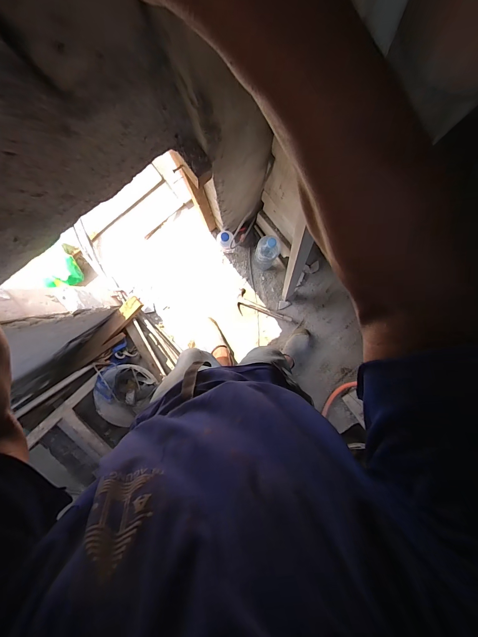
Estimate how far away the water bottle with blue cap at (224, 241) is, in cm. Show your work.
Edge pixels: (226, 230), (226, 253)
Real span ≈ 9.3 cm
Apparent span = 253 − 230 = 23 px
Focal length ≈ 290 px
Distance = focal length × real span / apparent span = 290 × 9.3 / 23 = 117.3 cm
